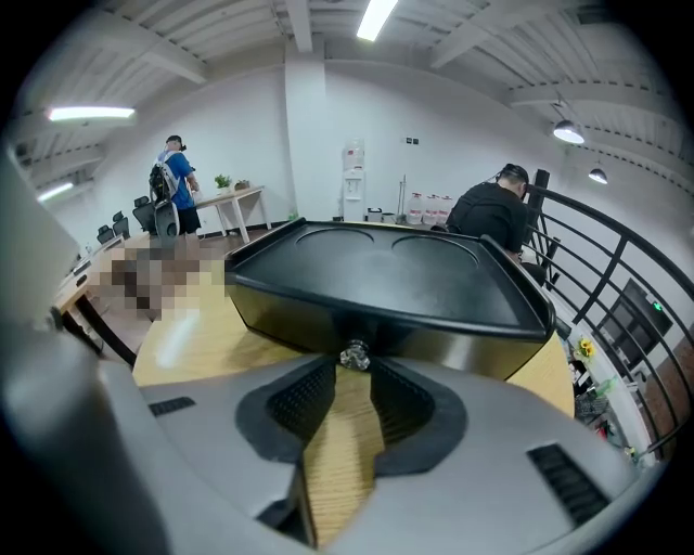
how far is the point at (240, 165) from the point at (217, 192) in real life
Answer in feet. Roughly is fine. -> 2
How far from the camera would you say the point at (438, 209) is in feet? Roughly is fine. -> 8
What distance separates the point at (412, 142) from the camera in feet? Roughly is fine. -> 7
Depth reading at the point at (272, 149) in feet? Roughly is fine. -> 6
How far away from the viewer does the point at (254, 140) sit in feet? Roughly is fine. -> 6
